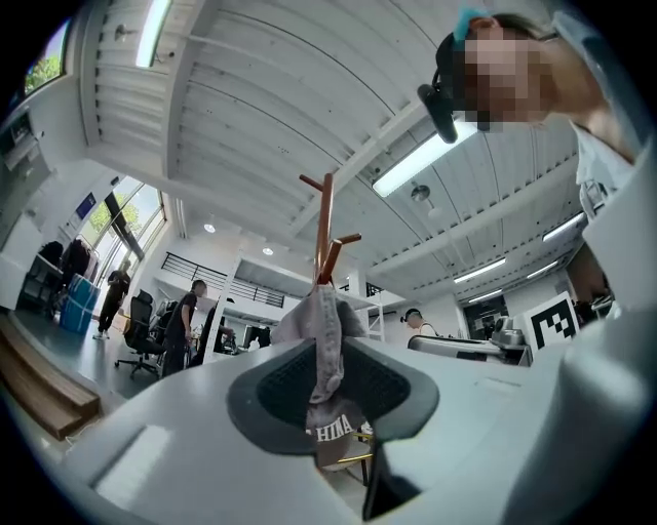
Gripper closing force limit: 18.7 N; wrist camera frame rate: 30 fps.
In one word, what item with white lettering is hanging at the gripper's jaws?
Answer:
Cap
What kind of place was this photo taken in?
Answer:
It was taken in an indoor workspace that looks like an office or lab, with a white ceiling and desks.
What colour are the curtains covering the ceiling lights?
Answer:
There are no curtains; the lights are uncovered.
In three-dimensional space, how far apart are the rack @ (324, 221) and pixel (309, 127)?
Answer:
1.46 metres.
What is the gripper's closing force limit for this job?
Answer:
The gripper's closing force limit is 18.7 N.
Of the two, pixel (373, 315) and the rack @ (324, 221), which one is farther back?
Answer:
Pixel (373, 315).
